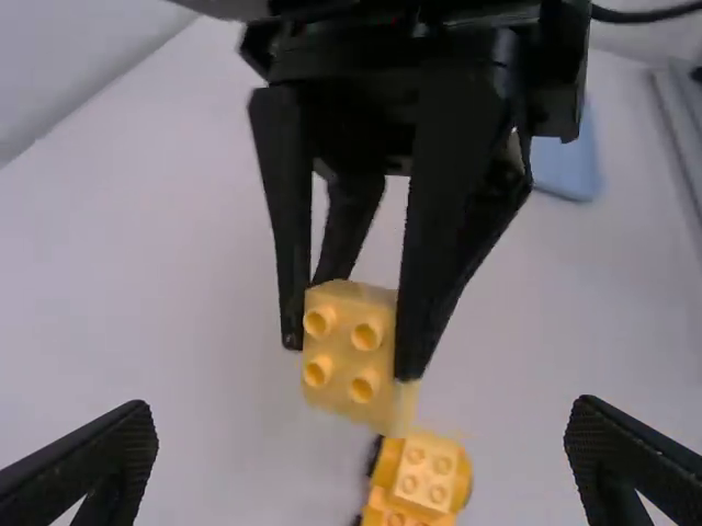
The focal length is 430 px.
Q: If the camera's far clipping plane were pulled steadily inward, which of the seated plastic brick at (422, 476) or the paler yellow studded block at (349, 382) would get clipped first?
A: The seated plastic brick.
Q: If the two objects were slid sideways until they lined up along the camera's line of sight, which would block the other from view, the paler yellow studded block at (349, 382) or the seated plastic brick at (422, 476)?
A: The paler yellow studded block.
